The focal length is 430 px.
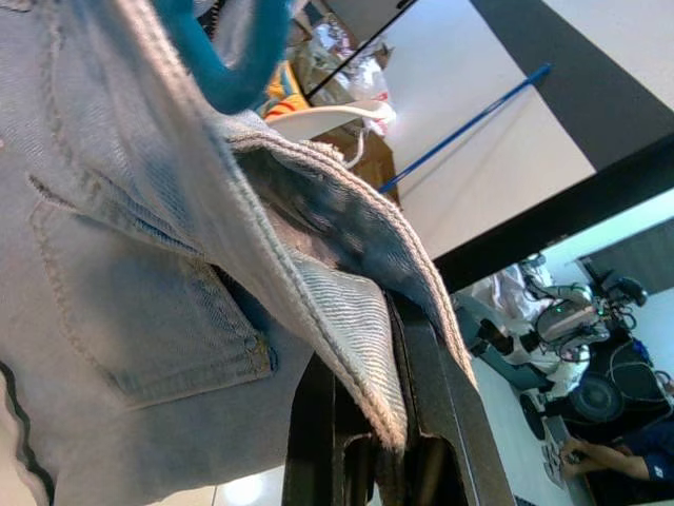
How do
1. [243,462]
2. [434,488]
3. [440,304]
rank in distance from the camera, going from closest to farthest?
[434,488], [440,304], [243,462]

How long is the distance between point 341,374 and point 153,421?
11.2 centimetres

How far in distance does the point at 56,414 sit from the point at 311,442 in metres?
0.17

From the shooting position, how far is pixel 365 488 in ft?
0.21

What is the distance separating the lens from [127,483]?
0.16 metres

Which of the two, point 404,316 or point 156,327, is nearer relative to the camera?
point 404,316

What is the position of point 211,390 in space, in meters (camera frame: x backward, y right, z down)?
(-0.129, -0.038, 0.044)

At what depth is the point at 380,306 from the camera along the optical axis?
83 millimetres

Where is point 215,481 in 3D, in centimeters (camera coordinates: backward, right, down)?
(-13.5, -3.9, 7.6)

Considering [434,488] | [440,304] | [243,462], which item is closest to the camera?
[434,488]

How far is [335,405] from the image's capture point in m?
0.07

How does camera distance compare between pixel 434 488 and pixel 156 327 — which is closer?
pixel 434 488

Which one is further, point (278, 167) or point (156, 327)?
point (156, 327)

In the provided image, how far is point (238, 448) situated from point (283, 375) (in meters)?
0.04

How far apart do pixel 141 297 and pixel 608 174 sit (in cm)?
114.0

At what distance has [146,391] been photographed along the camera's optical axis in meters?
0.14

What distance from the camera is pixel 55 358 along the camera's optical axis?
17.3 cm

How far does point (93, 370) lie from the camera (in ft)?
0.53

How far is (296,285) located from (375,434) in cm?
2.6

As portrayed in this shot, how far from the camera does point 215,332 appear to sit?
0.12m

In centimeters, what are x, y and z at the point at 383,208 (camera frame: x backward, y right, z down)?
(-8.9, 1.0, -0.8)

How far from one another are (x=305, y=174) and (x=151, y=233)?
5.3 centimetres

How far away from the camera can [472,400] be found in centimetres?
7.0
